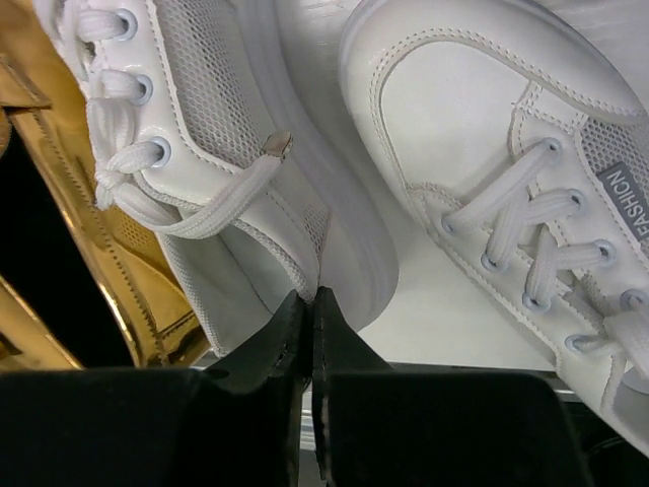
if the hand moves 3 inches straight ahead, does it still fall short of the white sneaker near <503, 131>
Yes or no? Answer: no
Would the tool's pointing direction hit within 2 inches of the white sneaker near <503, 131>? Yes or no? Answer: no
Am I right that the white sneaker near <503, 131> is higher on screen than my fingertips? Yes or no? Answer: yes
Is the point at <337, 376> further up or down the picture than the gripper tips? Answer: down
